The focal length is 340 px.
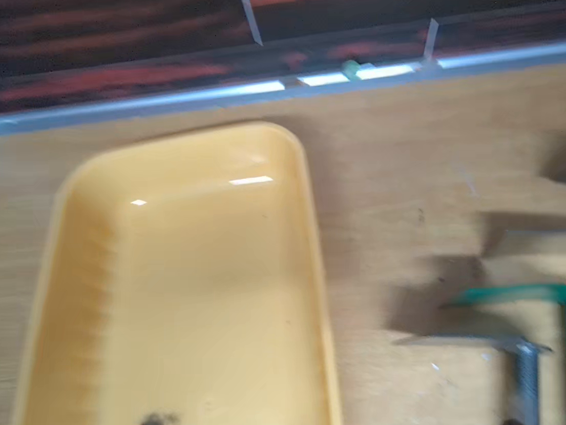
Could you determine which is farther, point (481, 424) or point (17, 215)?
point (17, 215)

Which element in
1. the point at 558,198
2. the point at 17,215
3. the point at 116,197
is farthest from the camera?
the point at 17,215

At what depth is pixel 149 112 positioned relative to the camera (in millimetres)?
499

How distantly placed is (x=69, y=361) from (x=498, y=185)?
45.0 centimetres

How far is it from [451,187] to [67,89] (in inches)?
19.94

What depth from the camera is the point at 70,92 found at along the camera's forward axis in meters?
0.52

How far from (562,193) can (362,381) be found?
0.910 ft

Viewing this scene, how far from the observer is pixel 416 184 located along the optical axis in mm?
371

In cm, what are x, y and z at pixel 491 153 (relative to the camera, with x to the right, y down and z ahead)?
(23.7, -6.2, 37.0)

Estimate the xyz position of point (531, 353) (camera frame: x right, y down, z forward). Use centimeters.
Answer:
(20.5, 10.9, 25.4)

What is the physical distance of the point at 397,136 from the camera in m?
0.41

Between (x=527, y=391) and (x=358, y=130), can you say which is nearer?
(x=527, y=391)

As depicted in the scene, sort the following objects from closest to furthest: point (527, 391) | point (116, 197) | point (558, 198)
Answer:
point (527, 391) < point (558, 198) < point (116, 197)

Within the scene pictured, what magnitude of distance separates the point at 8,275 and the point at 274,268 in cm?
30.7

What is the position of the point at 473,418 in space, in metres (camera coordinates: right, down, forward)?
(0.162, 0.164, 0.265)

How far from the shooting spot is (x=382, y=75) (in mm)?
460

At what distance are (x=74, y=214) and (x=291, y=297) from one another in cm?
22.7

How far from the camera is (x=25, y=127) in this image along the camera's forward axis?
531 millimetres

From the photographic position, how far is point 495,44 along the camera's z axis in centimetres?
44.7

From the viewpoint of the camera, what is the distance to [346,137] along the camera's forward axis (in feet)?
1.37

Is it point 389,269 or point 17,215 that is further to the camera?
point 17,215

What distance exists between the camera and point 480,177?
0.36m

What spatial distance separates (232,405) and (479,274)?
0.856ft
